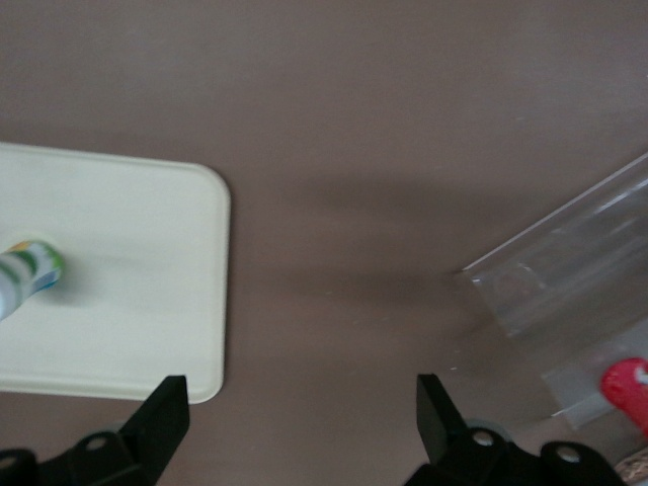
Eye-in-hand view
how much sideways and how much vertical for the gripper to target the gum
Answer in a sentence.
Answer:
Centering the claw on the gum means moving it 10.3 inches to the left and 0.1 inches up.
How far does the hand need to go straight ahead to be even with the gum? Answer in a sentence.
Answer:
The along-axis distance from the fingertips to the gum works out to 7.6 inches.
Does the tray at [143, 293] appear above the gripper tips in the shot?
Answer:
Yes.
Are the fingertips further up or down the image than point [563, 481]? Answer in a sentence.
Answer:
The fingertips are further up in the image.
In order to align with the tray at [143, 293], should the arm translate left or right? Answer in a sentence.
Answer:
To line up with the tray, the gripper must shift left.
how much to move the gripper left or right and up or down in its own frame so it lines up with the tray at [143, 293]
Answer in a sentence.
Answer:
The alignment correction needed for the tray at [143, 293] in the end effector's frame is 7.3 inches to the left and 1.2 inches down.
